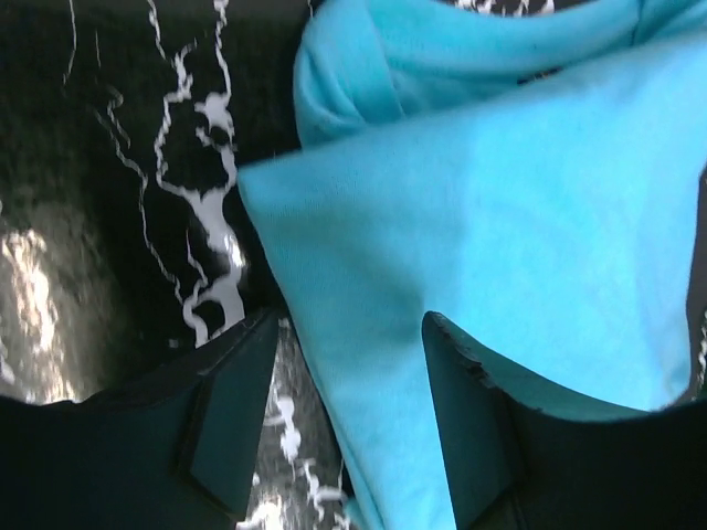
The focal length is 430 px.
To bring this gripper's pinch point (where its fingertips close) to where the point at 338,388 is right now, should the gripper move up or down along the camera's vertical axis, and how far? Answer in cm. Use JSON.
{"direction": "down", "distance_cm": 2.3}

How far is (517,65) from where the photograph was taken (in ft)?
0.544

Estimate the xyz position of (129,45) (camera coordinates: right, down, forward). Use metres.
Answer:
(-0.062, -0.061, 0.116)

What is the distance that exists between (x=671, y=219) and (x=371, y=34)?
0.556 feet

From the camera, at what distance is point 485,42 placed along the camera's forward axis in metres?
0.158

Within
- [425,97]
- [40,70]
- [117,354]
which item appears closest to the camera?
[40,70]

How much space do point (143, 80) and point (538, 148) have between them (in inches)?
5.15

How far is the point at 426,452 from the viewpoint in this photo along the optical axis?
17.0 cm

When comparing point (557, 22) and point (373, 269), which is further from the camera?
point (557, 22)

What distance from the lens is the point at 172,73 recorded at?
4.82 inches

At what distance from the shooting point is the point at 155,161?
0.413 ft

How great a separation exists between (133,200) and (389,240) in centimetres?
7.9

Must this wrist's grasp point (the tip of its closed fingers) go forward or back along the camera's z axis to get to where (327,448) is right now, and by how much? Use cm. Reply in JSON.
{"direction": "forward", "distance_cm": 3.0}

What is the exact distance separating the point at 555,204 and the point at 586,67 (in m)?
0.054

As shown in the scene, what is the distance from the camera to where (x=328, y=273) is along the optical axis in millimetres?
142

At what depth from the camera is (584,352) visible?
0.188m

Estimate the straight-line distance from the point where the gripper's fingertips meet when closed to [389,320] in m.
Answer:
0.014

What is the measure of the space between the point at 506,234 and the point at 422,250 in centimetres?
3.5

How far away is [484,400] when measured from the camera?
0.086 meters

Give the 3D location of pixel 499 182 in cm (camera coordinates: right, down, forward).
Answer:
(5.1, -3.0, 15.1)

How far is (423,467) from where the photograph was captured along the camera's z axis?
0.562ft

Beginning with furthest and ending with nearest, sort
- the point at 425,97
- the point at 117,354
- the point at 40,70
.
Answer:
the point at 425,97
the point at 117,354
the point at 40,70

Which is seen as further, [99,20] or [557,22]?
[557,22]

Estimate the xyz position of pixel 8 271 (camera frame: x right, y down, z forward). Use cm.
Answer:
(-9.5, 0.1, 11.7)

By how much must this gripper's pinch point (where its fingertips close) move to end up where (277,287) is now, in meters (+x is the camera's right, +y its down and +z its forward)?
(-0.025, -0.013, 0.003)

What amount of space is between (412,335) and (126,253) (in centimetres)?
9.7
